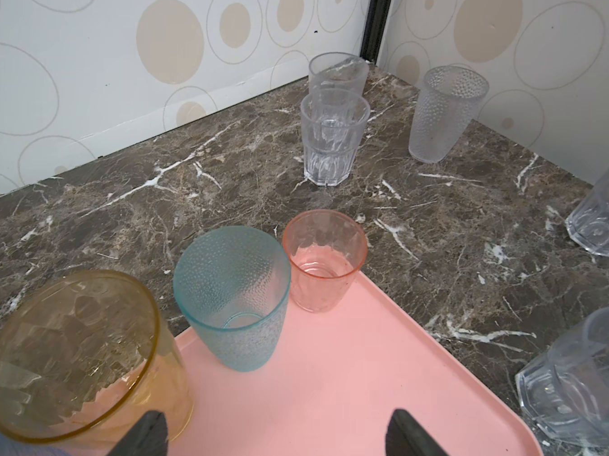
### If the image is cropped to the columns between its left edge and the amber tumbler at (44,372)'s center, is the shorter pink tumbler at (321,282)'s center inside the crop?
no

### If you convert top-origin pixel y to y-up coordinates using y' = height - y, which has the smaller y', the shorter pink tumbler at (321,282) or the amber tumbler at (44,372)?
the amber tumbler

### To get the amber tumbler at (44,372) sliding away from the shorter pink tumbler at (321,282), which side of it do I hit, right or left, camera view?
right

